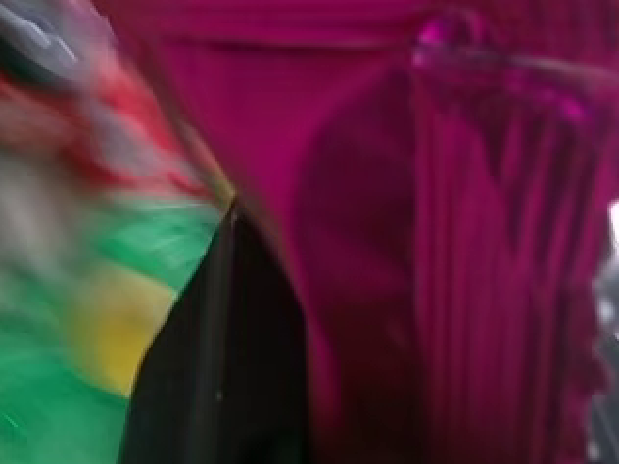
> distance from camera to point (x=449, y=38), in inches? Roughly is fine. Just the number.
2
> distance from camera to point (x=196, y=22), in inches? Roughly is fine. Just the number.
3
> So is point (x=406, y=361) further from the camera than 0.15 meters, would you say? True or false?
false
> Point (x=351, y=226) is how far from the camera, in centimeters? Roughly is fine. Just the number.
6
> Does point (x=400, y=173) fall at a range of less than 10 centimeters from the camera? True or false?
true
